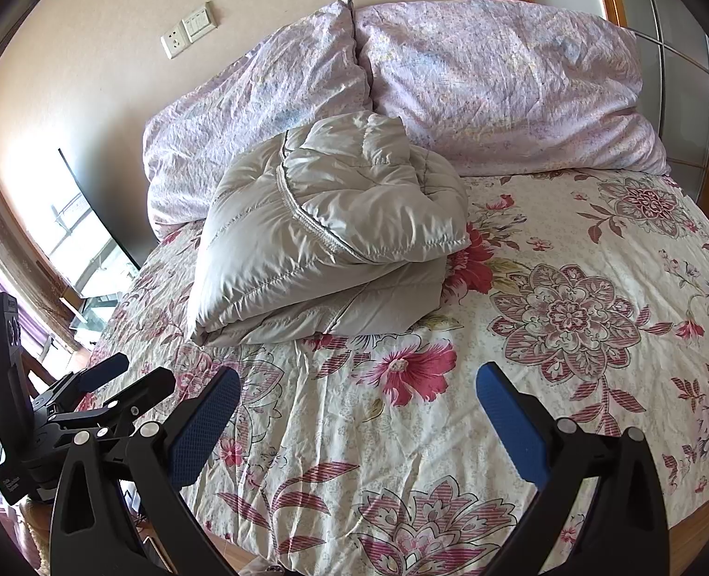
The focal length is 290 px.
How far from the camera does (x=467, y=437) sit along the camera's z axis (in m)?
0.173

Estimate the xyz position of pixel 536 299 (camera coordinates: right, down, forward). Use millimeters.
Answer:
(169, 11, 227)

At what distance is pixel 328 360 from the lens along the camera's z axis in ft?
0.830

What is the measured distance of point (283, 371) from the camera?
0.257 meters

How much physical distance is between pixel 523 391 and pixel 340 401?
0.481 ft

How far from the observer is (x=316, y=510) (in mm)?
164

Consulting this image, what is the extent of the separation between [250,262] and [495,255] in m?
0.240

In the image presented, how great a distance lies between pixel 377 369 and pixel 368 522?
0.412ft

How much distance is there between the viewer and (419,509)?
0.149m

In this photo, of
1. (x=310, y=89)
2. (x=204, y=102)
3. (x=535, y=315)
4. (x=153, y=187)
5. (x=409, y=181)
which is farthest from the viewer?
(x=153, y=187)

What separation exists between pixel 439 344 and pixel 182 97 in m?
0.741

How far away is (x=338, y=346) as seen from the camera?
261mm

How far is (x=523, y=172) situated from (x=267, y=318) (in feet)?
1.342

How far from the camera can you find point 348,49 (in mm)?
361

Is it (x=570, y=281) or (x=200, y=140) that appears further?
(x=200, y=140)

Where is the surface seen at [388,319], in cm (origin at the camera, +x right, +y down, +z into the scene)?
(2.9, 2.7, 24.5)

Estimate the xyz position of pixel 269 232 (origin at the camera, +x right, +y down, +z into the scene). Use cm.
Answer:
(-7.0, -4.5, 22.5)

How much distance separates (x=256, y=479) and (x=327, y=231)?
0.693ft

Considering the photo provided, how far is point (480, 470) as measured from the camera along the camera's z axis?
0.154 metres

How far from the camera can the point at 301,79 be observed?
0.389m

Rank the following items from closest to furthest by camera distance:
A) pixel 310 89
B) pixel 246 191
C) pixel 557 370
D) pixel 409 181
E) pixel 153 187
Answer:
pixel 557 370, pixel 409 181, pixel 246 191, pixel 310 89, pixel 153 187

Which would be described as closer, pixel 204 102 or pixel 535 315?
pixel 535 315
